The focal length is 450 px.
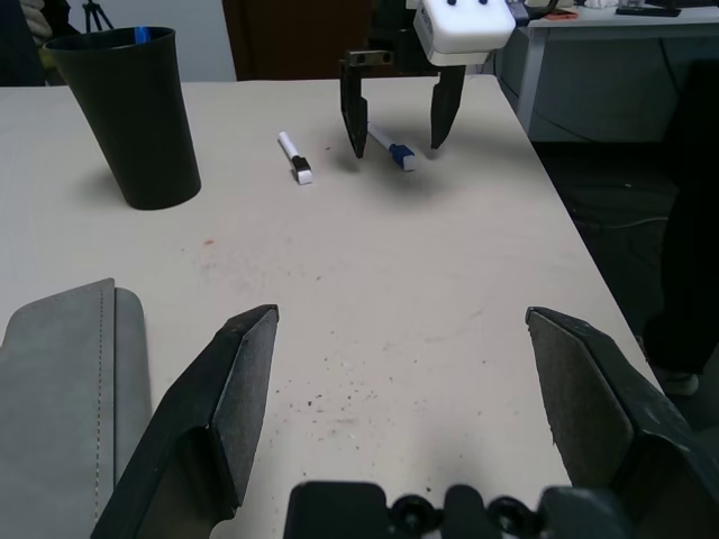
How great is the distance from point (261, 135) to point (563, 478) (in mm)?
407

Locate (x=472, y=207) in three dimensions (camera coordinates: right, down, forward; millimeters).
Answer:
(81, -48, 315)

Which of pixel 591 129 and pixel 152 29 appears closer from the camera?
pixel 152 29

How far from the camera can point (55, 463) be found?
0.470ft

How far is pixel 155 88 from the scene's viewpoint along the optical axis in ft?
0.947

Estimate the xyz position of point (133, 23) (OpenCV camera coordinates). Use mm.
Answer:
(-972, -1079, 1856)

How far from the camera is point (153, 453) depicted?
0.068m

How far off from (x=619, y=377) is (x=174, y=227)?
0.299m

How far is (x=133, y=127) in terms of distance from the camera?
0.963ft

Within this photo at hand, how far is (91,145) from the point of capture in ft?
1.487

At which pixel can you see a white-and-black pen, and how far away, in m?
(296, 158), 0.375 m

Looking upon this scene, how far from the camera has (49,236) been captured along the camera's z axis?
31.2cm

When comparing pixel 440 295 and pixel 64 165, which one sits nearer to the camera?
pixel 440 295

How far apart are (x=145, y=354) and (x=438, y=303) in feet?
0.490

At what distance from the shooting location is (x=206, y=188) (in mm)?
361

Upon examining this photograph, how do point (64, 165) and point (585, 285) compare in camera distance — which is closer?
point (585, 285)

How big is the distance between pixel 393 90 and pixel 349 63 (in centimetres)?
27.1

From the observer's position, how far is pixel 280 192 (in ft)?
1.140
